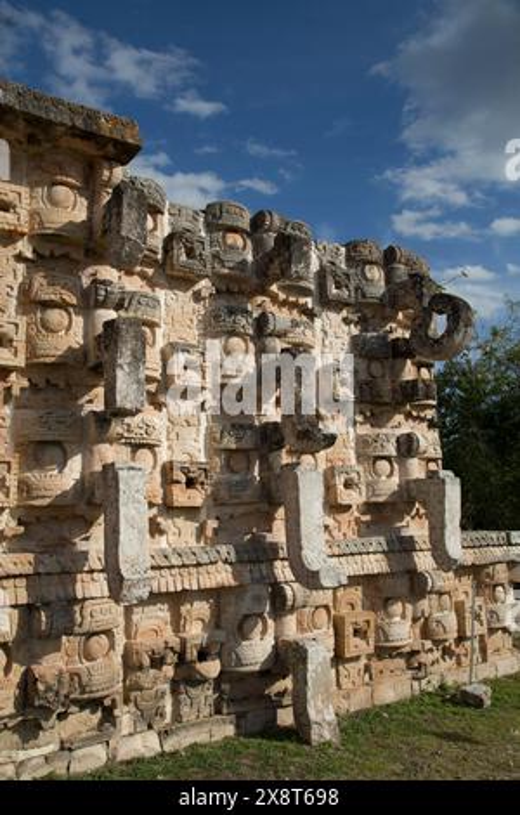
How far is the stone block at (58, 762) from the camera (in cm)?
677.7
